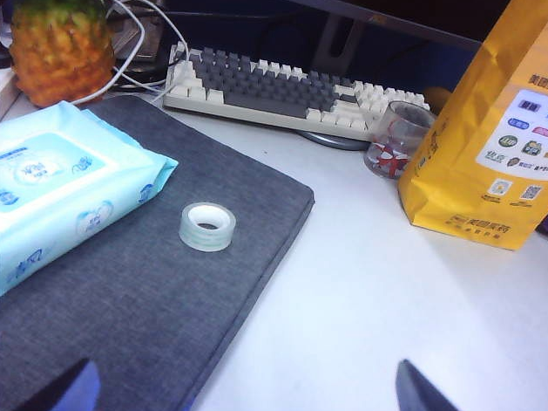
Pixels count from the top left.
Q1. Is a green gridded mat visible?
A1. no

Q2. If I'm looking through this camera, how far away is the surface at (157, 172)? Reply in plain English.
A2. The surface at (157, 172) is at a depth of 35.5 cm.

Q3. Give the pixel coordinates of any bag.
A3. (489, 136)

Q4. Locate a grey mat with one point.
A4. (128, 301)

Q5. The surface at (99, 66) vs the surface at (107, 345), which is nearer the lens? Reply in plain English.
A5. In the comparison between the surface at (99, 66) and the surface at (107, 345), the closer to the camera is the surface at (107, 345).

